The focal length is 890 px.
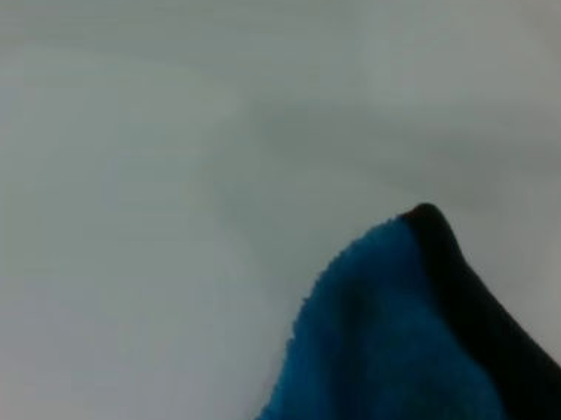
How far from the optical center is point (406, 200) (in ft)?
0.746

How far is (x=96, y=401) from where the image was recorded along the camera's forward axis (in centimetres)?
20.4

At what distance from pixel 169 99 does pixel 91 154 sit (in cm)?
2.6

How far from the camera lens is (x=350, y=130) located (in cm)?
23.6

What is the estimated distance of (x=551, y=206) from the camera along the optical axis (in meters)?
0.229

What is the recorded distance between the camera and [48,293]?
0.214 meters

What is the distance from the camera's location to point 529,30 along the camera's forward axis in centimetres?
25.6

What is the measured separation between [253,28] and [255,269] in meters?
0.075

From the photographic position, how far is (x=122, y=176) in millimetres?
229

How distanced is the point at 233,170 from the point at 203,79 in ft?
0.102

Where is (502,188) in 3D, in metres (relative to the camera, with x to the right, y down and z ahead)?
(0.056, -0.006, 0.230)

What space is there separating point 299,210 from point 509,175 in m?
0.054

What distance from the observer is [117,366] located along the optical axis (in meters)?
0.208

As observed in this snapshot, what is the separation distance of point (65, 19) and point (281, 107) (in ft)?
0.221

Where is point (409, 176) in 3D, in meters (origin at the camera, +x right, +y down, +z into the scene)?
(0.033, -0.009, 0.230)

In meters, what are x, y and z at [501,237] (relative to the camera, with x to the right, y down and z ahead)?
(0.054, 0.007, 0.225)

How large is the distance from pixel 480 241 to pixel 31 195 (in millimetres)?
113

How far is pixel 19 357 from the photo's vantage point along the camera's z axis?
207 millimetres
